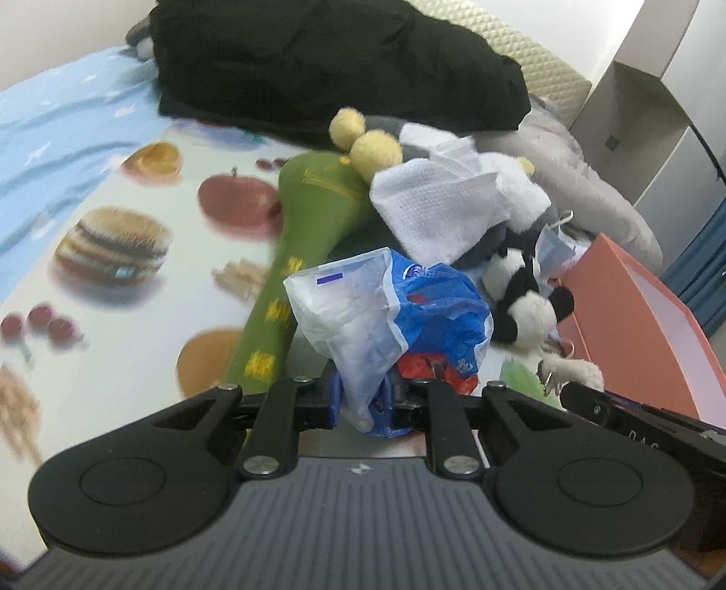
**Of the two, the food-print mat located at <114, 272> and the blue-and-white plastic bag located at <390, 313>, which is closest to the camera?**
the blue-and-white plastic bag

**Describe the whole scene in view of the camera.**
A black gripper holds a crumpled blue and white plastic package above a surface printed with pictures of food. Behind it are a black-and-white panda-like plush, a white cloth, a long green item with yellow markings and a large black fabric item. A reddish box stands on the right, and a light blue patterned fabric lies on the left.

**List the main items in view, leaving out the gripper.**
Blue and white plastic package, panda-like plush, white cloth, long green item, black fabric item, reddish box, food-print mat, light blue fabric.

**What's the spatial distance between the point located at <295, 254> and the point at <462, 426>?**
18cm

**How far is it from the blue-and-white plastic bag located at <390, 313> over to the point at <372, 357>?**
2cm

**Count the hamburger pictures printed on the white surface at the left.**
There is one hamburger picture.

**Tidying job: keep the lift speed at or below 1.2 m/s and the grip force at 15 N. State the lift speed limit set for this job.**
1.2 m/s

